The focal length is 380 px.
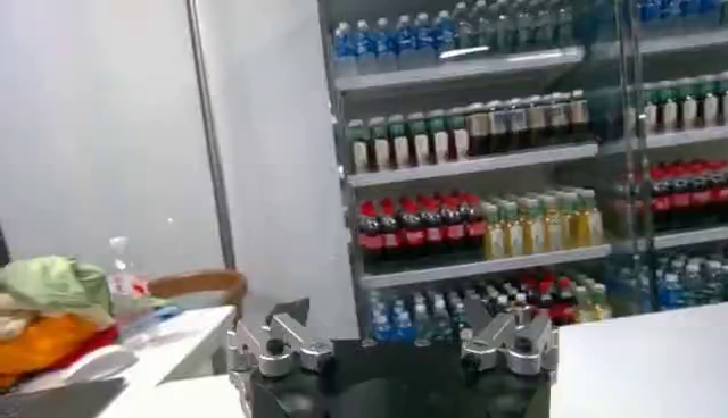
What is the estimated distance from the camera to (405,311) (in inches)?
53.68

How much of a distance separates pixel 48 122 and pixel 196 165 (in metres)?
0.765

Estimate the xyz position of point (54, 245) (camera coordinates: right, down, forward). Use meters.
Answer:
(-1.586, 0.165, 1.896)

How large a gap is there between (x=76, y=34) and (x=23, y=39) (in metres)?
0.249

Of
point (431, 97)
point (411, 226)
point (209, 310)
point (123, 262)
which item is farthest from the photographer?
point (431, 97)

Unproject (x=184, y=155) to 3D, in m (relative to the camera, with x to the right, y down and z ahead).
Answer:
(-0.899, -0.293, 1.864)

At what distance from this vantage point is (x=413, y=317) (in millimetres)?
1356

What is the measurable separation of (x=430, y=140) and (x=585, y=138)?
0.568m

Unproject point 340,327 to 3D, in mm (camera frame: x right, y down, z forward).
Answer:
(-126, 586, 1927)

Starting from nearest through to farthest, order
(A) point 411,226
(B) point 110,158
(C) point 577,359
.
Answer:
(C) point 577,359 → (A) point 411,226 → (B) point 110,158

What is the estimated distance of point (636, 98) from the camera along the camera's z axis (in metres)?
1.191

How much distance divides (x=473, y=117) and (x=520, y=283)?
663 mm

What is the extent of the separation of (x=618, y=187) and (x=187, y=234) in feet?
6.156

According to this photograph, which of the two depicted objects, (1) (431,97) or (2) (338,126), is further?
(1) (431,97)

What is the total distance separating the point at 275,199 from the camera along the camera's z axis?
6.146ft

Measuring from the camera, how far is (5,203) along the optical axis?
74.07 inches

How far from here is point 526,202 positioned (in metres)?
1.341

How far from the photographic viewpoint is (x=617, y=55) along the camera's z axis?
118.6 cm

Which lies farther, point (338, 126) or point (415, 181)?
point (415, 181)

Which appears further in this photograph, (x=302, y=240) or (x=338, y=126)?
(x=302, y=240)

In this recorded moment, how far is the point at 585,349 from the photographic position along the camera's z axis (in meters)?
0.520

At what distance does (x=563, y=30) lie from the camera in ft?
4.384

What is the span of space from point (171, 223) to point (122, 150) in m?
0.435
